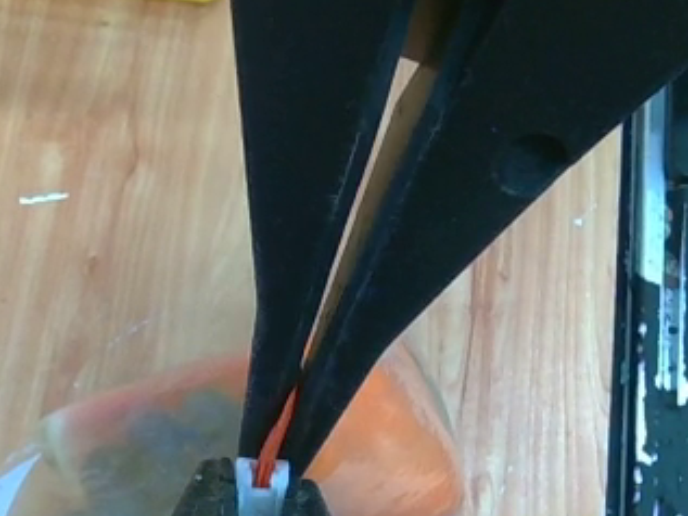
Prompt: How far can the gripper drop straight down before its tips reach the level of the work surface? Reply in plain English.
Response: The drop is 9.9 inches.

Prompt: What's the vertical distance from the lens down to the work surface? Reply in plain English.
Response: It's 15.7 inches up.

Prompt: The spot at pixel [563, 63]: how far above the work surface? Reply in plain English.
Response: It's 12.7 inches up.

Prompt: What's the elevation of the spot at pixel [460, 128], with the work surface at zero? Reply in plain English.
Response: Its height is 12.3 inches.

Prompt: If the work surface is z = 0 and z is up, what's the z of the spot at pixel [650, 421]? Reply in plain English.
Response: Its height is 0.0 inches.

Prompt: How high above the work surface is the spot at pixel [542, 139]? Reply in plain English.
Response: Its height is 12.3 inches.

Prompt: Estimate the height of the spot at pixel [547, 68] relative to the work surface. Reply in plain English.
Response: Its height is 12.7 inches.

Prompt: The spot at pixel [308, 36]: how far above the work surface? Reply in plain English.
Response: Its height is 12.7 inches.

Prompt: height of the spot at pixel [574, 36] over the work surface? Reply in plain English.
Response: It's 12.9 inches up.

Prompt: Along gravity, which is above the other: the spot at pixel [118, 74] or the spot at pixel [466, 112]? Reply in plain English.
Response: It's the spot at pixel [466, 112].

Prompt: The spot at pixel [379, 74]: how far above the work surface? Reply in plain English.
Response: It's 12.5 inches up.

